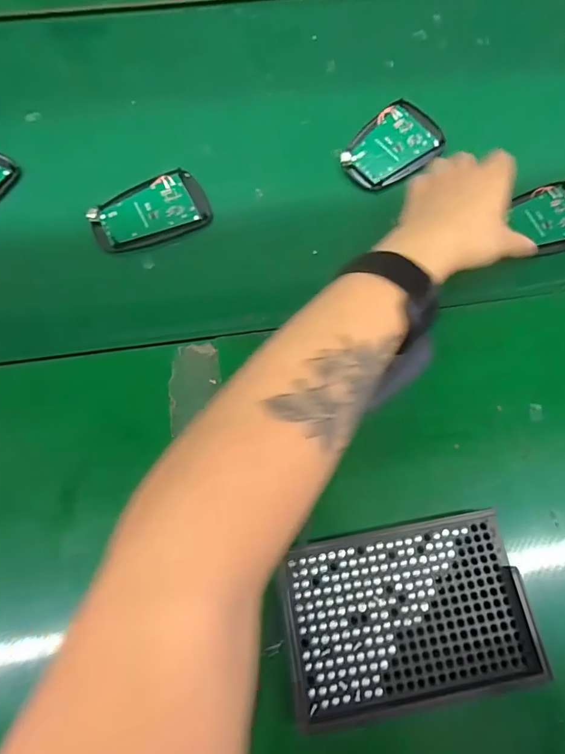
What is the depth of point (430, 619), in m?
0.24
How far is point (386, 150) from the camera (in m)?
0.39
